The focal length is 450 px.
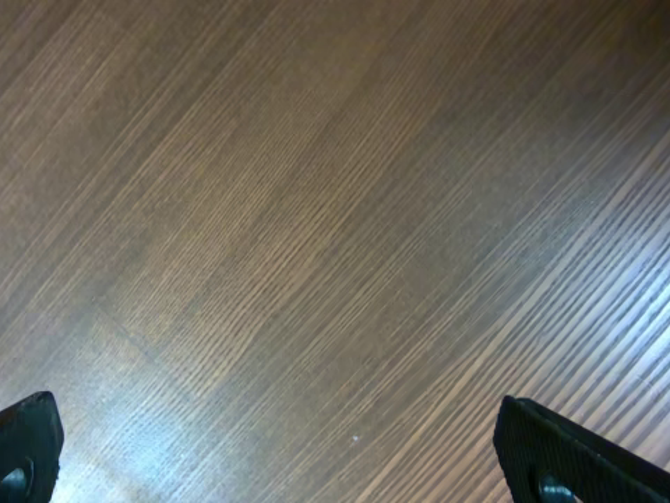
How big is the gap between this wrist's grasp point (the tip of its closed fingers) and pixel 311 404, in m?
0.221

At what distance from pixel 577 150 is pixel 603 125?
2.3 centimetres

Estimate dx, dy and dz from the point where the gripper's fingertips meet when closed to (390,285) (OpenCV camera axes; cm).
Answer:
(4.5, -1.2, 21.1)

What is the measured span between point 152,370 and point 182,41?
0.233 m

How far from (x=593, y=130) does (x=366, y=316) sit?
188 millimetres

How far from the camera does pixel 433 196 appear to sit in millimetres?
306

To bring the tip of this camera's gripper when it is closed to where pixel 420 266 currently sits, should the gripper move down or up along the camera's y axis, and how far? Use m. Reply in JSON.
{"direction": "up", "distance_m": 0.025}

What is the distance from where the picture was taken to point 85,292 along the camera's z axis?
307 mm

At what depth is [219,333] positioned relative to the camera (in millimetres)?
305

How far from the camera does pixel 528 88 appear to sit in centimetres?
30.7

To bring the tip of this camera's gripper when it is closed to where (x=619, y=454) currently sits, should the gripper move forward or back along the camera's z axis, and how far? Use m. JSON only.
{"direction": "back", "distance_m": 0.022}

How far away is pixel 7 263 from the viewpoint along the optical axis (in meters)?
0.308

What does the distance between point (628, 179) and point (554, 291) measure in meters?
0.084

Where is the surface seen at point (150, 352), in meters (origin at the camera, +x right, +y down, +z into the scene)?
(-0.130, 0.071, 0.305)

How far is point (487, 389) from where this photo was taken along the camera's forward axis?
303 mm

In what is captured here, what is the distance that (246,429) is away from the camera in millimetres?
304

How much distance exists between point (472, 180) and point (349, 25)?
13.3cm

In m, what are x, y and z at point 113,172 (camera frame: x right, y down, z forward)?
(-0.158, -0.056, 0.308)

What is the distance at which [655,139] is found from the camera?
0.305m

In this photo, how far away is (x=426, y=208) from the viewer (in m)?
0.306

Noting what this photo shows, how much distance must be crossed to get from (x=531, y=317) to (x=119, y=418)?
0.287m

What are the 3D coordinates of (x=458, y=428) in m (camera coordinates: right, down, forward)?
(0.079, 0.115, 0.303)
